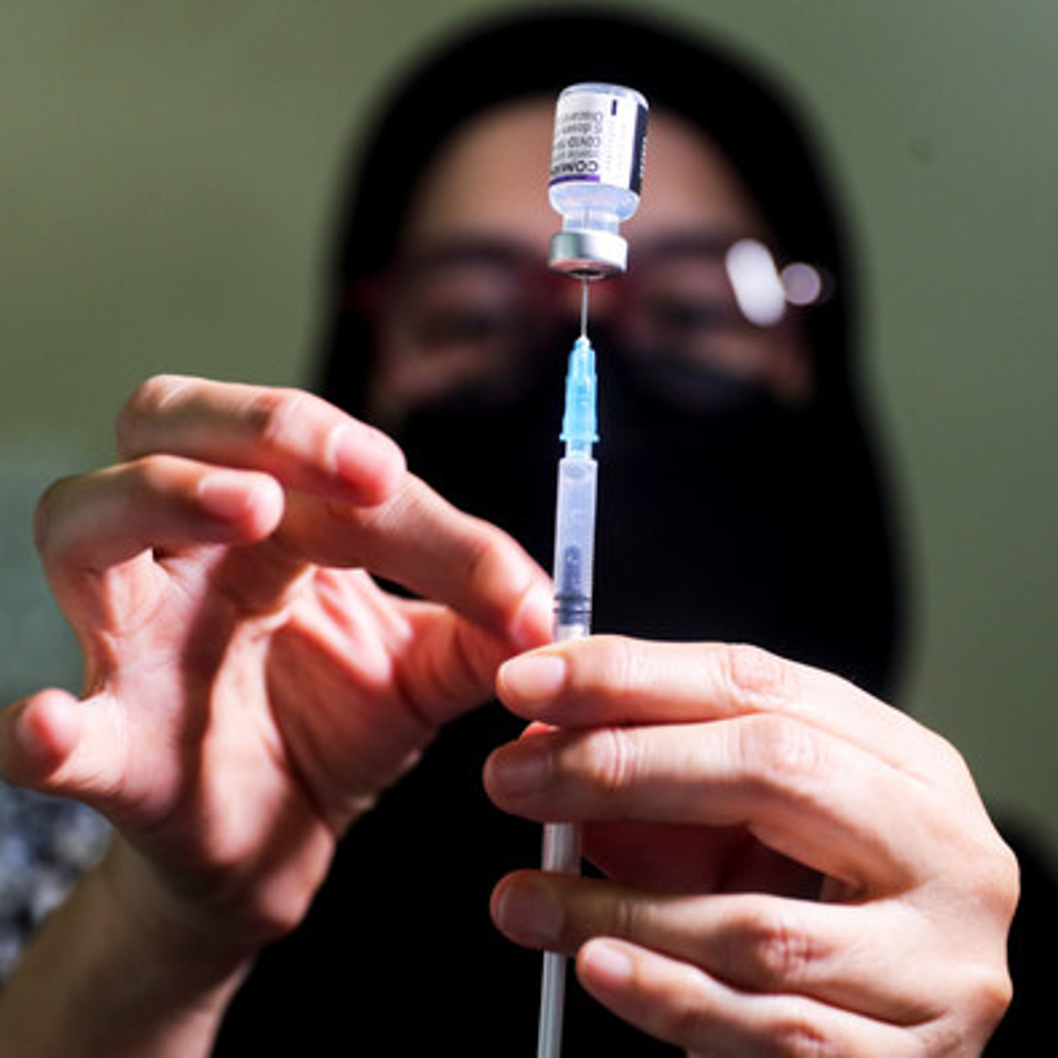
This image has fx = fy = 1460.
**For this photo, is the eyeglasses or the vaccine vial closer to the camera? Reply in plain English.**
the vaccine vial

**how far away is the syringe barrel from the camera in this shot
Give it in centimetres. Reply in plain English.**
I'd say 27.6 cm.

**How far away does the surface at (1013,237) sit from the point where this was shot, in centimetres? Reply in plain English.**
Approximately 54.2 cm.

**What depth would a depth sensor at the camera report for the surface at (1013,242), in centimetres? Reply in plain English.**
About 54.2 cm from the camera.

**How far does the syringe barrel @ (574,547) sit from the eyeglasses @ (636,312), in centimetres? Reply in plain English.**
Around 17.6 cm, point to point.

**Give me the range from the camera to the surface at (175,62). Give it in centimetres. Reply in plain English.**
55.3 cm from the camera.

**How far away does the surface at (4,416) sit from the point where this was shot, in centimetres? Reply in plain English.**
Maybe 55.6 cm.

